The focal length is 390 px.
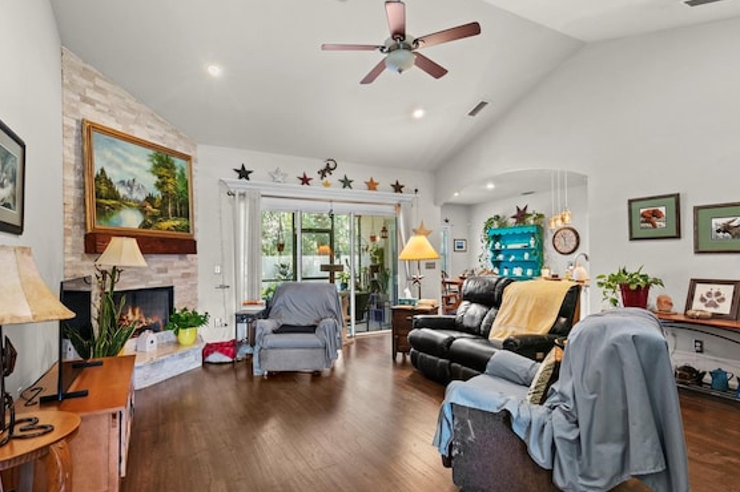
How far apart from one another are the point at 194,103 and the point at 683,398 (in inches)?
234

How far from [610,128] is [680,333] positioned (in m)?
2.39

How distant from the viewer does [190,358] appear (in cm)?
457

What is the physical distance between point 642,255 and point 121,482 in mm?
5214

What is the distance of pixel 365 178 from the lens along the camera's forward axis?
6673 mm

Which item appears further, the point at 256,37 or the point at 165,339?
the point at 165,339

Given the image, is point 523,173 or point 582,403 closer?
point 582,403

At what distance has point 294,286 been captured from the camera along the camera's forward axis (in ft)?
16.2

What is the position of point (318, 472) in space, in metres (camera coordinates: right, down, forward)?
(-0.32, 1.40, 2.36)

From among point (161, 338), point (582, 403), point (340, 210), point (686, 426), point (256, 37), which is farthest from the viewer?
point (340, 210)

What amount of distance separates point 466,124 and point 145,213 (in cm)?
452

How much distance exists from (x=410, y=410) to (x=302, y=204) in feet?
12.2

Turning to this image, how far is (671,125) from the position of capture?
423 cm

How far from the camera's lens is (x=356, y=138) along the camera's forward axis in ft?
19.1

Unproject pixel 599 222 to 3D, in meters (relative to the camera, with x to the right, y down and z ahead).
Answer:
(2.78, -0.27, 4.86)

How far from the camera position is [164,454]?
256 cm

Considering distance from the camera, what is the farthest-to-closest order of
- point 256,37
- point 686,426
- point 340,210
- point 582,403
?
point 340,210, point 256,37, point 686,426, point 582,403

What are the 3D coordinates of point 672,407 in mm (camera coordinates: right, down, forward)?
(1245, 669, 1633)

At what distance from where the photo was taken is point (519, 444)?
1.92 m

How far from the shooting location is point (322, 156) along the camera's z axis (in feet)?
20.2

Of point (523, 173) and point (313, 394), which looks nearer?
point (313, 394)

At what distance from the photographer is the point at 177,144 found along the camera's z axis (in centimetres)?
497

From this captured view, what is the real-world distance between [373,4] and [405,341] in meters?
3.70
